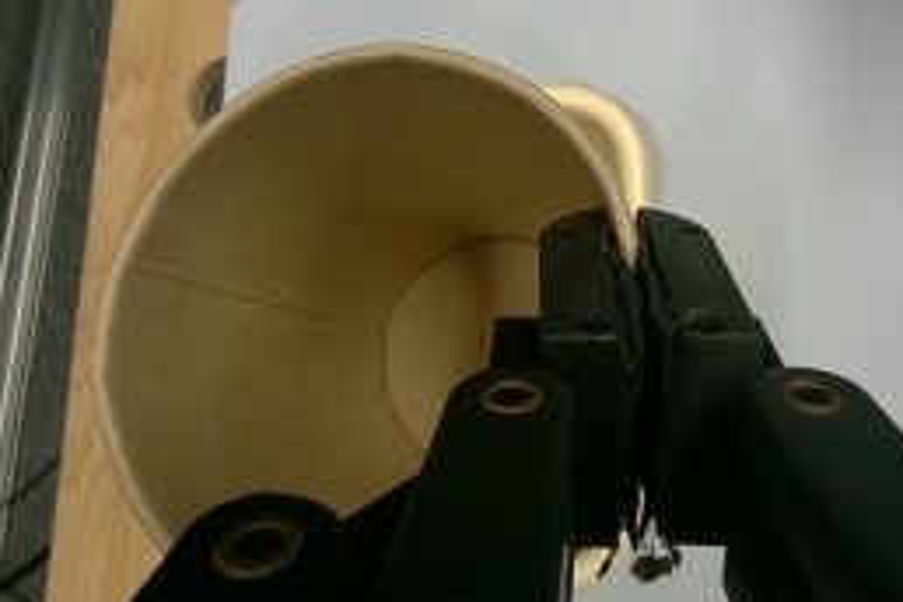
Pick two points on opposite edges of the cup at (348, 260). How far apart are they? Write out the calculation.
Real size ≈ 7.7 cm
Edge pixels: (123, 493), (522, 81)
Size in pixels = √((522 − 123)² + (493 − 81)²) = 574 px
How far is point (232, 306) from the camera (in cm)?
14.0
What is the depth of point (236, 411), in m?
0.134
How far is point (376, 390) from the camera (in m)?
0.177
